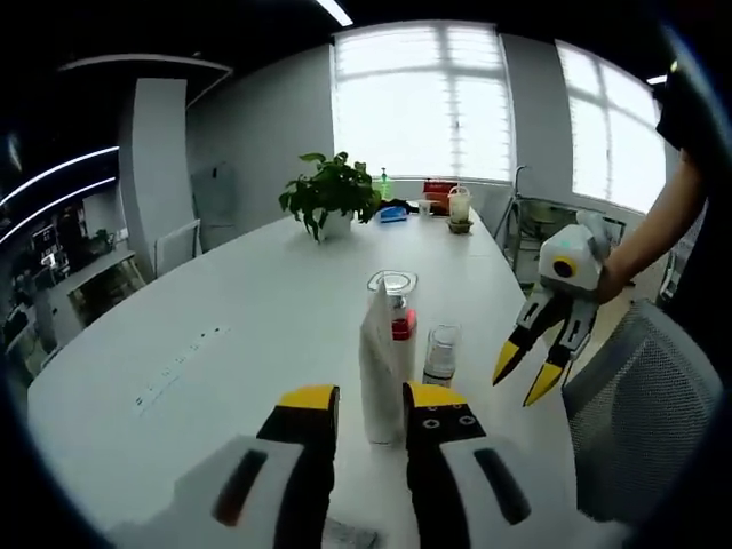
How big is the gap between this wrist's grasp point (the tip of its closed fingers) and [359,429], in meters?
0.167

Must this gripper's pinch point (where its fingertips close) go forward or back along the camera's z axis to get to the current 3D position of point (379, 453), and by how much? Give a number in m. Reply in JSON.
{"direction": "forward", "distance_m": 0.079}

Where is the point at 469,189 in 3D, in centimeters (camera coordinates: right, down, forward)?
(93.4, -80.4, 206.3)

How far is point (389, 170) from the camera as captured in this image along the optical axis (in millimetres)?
2258

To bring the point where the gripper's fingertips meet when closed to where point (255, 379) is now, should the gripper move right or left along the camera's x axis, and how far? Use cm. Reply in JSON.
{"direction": "left", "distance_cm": 16.6}

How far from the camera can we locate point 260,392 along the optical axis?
0.916ft

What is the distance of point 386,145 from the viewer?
2.149m

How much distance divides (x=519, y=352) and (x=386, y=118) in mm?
2425

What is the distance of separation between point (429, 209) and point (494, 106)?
157.0 cm

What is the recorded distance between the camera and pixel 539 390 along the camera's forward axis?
17.0cm

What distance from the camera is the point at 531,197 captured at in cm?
186.4

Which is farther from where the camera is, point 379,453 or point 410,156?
point 410,156

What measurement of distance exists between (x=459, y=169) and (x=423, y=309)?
6.790 feet

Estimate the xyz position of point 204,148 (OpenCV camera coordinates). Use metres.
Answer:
(-2.431, -1.833, 2.537)

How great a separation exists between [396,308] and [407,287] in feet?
0.064

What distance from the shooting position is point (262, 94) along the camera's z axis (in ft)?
6.857

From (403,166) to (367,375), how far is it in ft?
7.782

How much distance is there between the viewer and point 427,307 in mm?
462

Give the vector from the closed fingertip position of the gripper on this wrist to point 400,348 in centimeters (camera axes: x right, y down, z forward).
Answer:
(2.9, 1.4, 7.9)

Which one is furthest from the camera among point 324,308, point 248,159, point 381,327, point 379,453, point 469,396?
point 248,159

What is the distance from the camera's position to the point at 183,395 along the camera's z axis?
250 millimetres

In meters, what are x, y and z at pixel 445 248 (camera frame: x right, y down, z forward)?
(0.244, -0.083, 0.765)

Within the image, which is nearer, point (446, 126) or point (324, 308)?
point (324, 308)

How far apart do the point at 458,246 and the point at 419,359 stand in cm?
54.9

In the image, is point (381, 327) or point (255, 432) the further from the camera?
point (255, 432)

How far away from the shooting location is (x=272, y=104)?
6.982 feet

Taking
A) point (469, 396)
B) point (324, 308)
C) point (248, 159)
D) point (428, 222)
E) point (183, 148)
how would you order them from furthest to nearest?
point (248, 159) > point (183, 148) > point (428, 222) > point (324, 308) > point (469, 396)
